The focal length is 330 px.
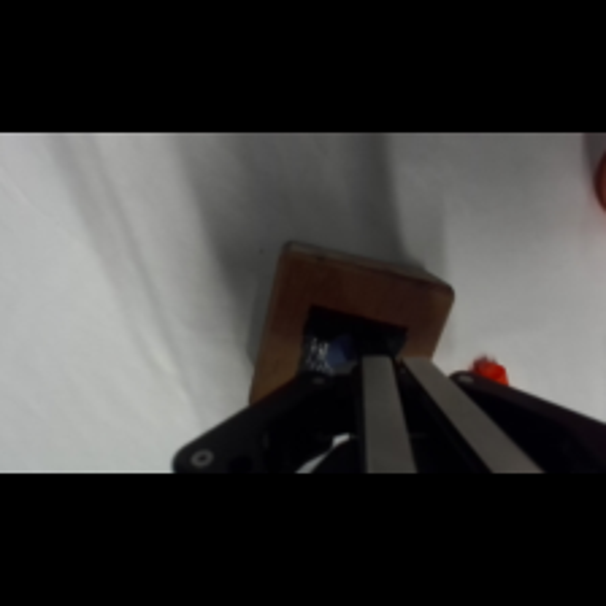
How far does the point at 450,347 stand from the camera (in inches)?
8.11

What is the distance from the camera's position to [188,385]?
211 millimetres

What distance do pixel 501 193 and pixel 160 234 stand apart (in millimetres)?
190

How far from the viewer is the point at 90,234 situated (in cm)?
18.2

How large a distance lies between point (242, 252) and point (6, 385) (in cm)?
17.6

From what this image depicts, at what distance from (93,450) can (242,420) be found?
0.195m

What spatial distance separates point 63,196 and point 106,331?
0.079 meters

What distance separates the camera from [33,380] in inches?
8.18

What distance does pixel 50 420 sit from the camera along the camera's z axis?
0.712ft

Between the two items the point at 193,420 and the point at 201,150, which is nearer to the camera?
the point at 201,150

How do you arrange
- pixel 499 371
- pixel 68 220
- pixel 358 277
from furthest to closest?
pixel 499 371, pixel 68 220, pixel 358 277

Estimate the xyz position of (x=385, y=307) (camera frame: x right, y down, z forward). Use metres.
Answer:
(0.039, 0.000, 0.158)

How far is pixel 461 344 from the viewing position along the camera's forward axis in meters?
0.206

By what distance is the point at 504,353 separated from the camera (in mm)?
208

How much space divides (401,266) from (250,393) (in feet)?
0.352

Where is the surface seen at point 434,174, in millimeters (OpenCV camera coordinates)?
(70, -72, 176)

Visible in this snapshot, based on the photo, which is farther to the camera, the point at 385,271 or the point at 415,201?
the point at 415,201

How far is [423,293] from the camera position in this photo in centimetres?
15.6

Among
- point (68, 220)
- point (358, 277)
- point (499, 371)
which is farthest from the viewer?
point (499, 371)

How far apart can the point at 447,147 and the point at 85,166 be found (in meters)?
0.191

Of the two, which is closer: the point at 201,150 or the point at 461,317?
the point at 201,150

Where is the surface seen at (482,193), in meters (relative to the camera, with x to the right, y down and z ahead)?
(0.098, -0.063, 0.179)

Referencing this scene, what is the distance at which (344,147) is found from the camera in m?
0.171
